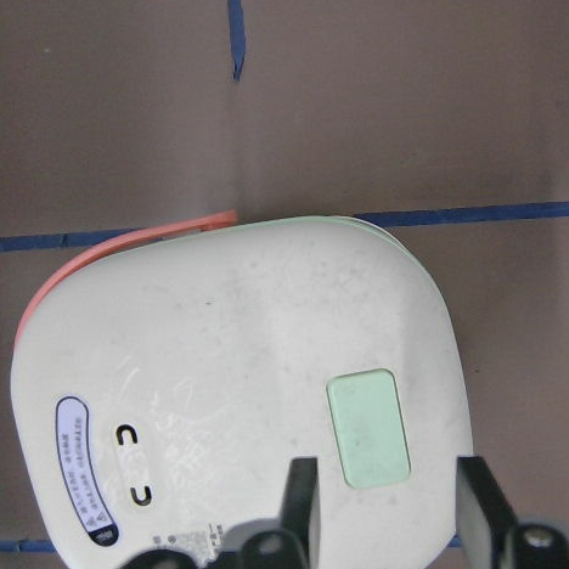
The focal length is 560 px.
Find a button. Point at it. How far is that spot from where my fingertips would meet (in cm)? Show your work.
Where the fingertips would meet: at (387, 493), depth ≈ 16.0 cm
Button: at (367, 429), depth ≈ 21.2 cm
Ahead = object depth - fingertip depth = 21.2 - 16.0 = 5.2 cm
Right of the fingertips ≈ -0.4 cm
Down from the fingertips ≈ -0.4 cm
Straight-line distance = sqrt(ahead^2 + right^2 + down^2) = sqrt(5.2^2 + (-0.4)^2 + (-0.4)^2) = 5.2 cm
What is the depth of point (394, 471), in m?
0.214
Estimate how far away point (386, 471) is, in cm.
21.4
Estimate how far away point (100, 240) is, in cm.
40.1
